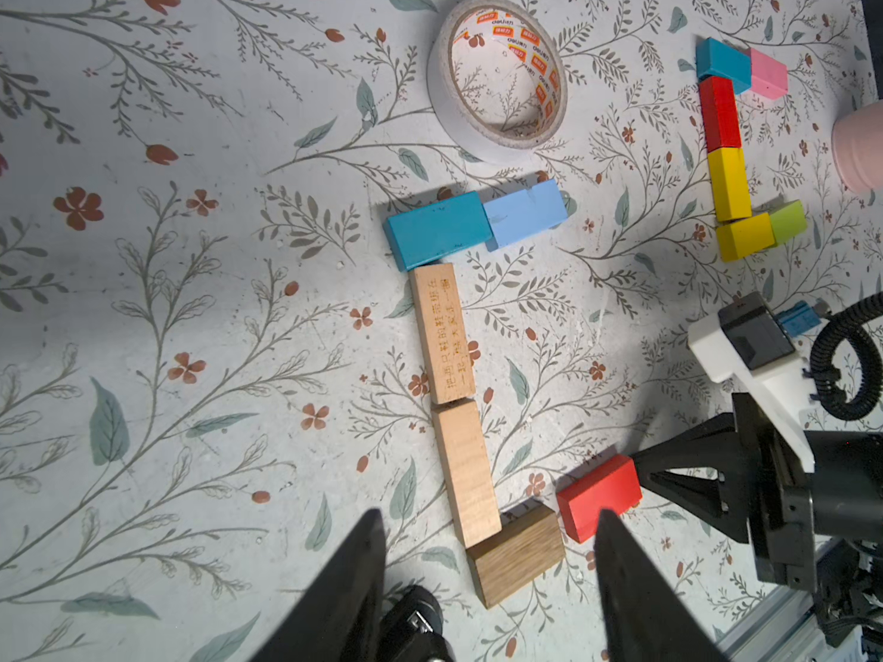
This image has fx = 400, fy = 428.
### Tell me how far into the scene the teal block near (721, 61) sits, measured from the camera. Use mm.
362 mm

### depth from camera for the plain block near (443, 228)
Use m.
0.235 m

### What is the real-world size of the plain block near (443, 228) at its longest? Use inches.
2.4 in

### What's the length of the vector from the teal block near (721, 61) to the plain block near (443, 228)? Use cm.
31.6 cm

